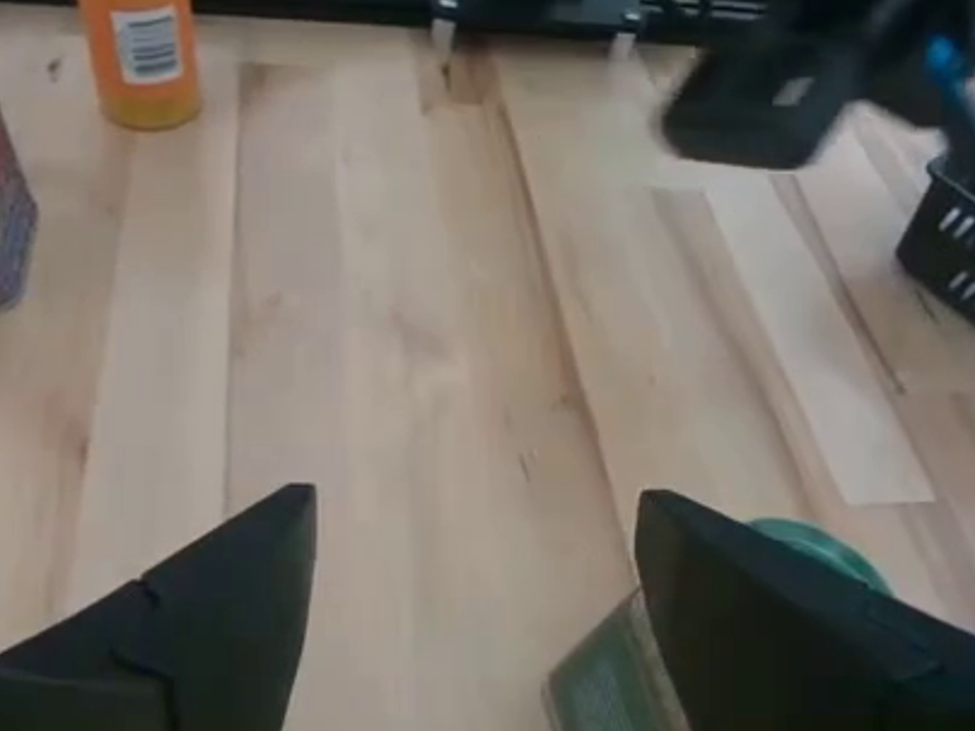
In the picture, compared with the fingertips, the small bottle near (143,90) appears higher.
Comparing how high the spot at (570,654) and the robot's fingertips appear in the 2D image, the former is lower.
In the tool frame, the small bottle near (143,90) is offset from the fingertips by 13.4 centimeters left, 5.4 centimeters up and 27.4 centimeters forward.
